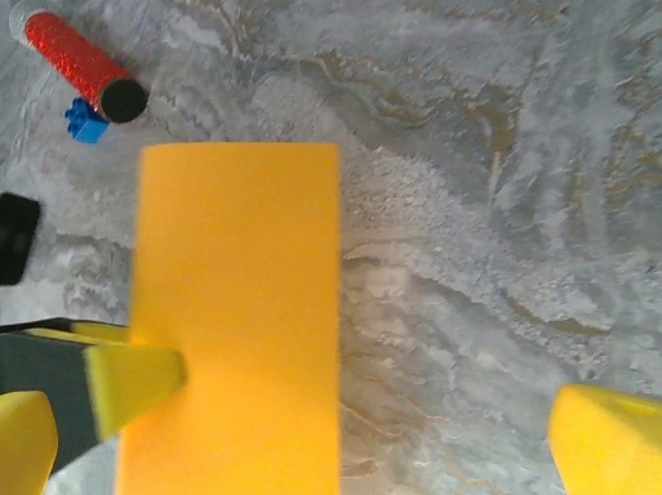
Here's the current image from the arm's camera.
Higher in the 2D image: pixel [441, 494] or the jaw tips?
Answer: The jaw tips
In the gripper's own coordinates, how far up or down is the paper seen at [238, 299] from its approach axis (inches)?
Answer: 1.9 inches down
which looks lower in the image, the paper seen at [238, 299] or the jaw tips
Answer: The jaw tips
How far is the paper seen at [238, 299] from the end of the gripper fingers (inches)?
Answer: About 4.8 inches
